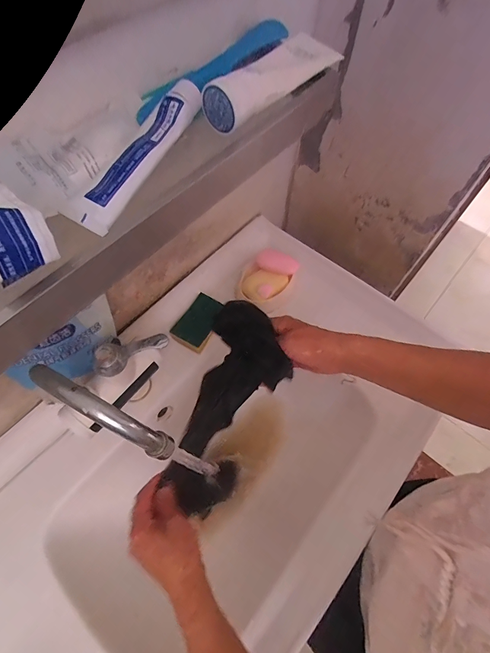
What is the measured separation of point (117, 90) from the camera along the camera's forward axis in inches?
12.57

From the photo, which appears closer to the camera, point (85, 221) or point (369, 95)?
point (85, 221)

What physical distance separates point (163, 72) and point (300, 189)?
393 millimetres

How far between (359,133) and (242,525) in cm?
71.7

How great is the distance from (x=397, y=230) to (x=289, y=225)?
0.828 feet

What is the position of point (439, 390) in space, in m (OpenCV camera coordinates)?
(0.212, 0.070, 0.364)

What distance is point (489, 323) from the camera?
5.211 feet

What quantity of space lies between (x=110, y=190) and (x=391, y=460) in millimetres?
655

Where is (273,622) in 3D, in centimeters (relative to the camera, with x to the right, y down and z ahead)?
(4.7, 49.1, 55.3)

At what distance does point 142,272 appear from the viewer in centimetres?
51.3

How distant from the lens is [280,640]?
1.761ft

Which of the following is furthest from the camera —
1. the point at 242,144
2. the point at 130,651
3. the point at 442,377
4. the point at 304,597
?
the point at 304,597

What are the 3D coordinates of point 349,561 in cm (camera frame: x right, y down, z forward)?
(18.9, 42.8, 60.6)

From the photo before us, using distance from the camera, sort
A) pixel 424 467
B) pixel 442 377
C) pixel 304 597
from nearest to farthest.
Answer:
pixel 442 377 < pixel 304 597 < pixel 424 467

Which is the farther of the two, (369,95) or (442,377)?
(369,95)

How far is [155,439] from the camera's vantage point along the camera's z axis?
0.305m

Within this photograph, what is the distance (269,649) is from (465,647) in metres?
0.471

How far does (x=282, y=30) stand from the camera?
36.6cm

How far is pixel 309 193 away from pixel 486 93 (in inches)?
12.31

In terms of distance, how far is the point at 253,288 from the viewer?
1.956 ft

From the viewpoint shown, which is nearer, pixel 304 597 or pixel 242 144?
pixel 242 144

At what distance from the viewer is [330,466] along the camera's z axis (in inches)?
26.56

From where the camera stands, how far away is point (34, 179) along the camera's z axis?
262 millimetres
